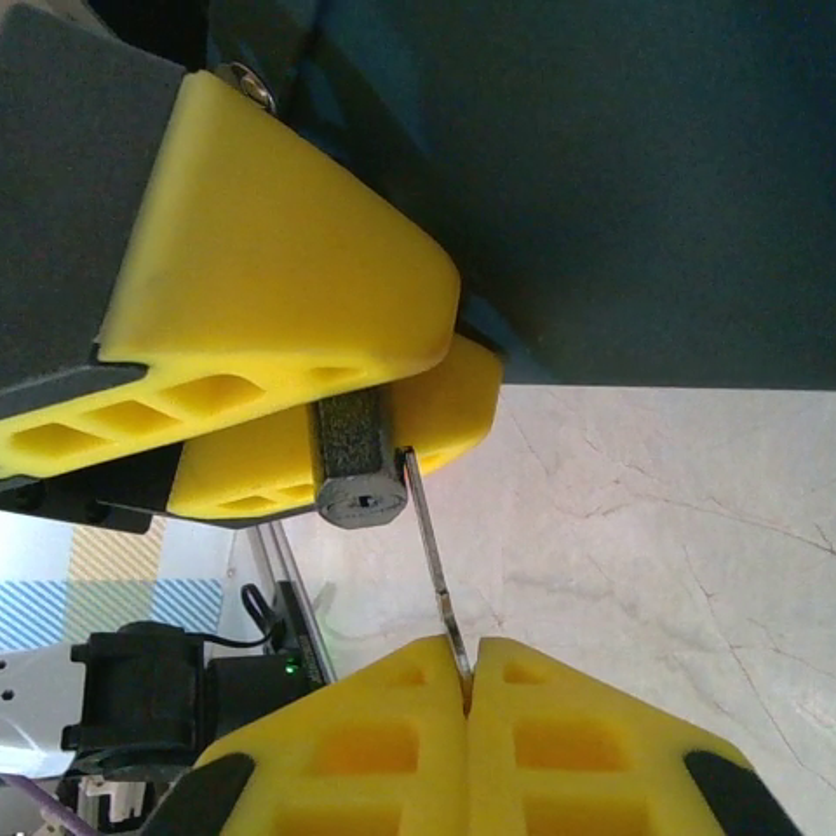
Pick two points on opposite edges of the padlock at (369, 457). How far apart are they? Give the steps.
Actual size ≈ 1.1 cm
Edges: (319, 463), (401, 454)
Size in pixels = sqrt((401 - 319)^2 + (463 - 454)^2) = 82 px
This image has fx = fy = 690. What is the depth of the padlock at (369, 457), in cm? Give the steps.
Depth = focal length * actual size / size in pixels = 690 * 1.1 / 82 = 9.3 cm
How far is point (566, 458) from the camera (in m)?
0.25
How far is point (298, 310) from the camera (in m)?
0.07
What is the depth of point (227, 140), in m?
0.07
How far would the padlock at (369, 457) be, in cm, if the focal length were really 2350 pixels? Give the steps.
Depth = focal length * actual size / size in pixels = 2350 * 1.1 / 82 = 31.5 cm
